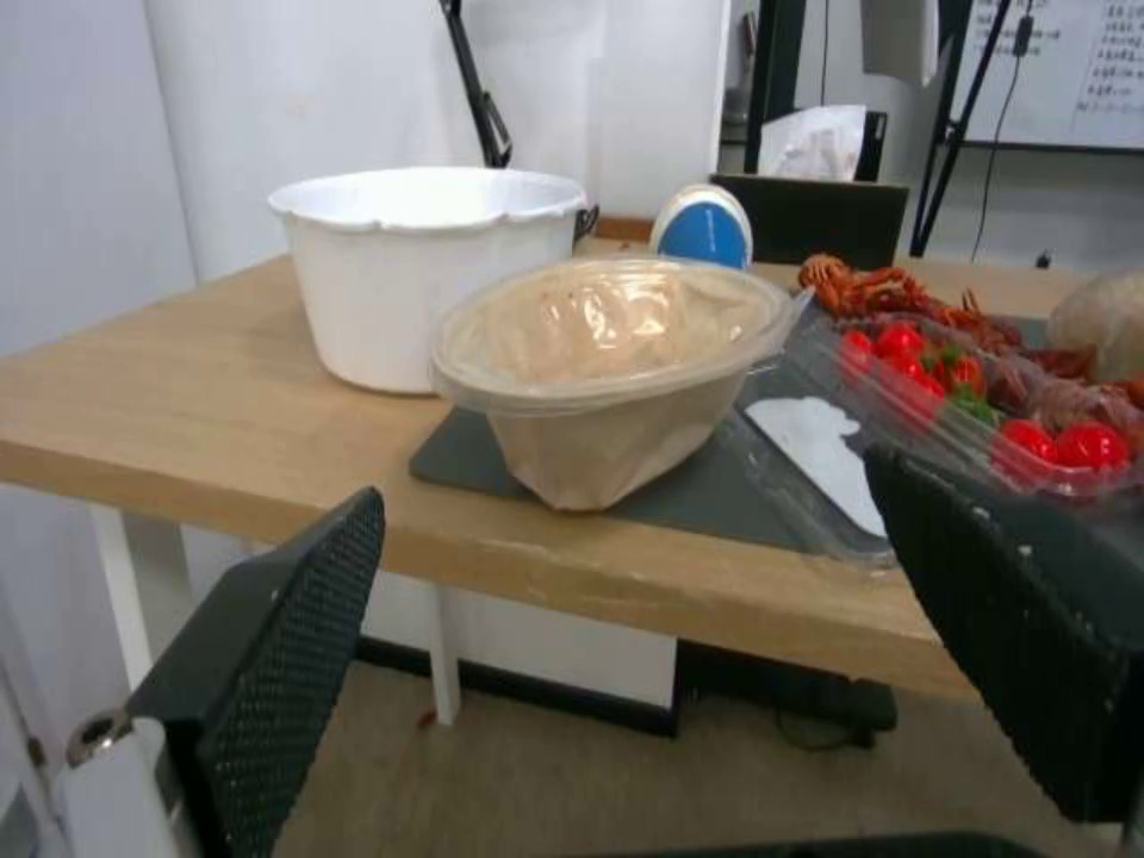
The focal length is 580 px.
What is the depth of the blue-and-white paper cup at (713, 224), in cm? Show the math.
Real span ≈ 7.7 cm
Edges: (659, 214), (751, 231)
Span in pixels = sqrt((751 - 659)^2 + (231 - 214)^2) = 94 px
Depth = focal length * real span / span in pixels = 580 * 7.7 / 94 = 47.5 cm
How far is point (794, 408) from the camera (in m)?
0.370
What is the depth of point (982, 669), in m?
0.086
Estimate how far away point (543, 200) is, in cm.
48.9
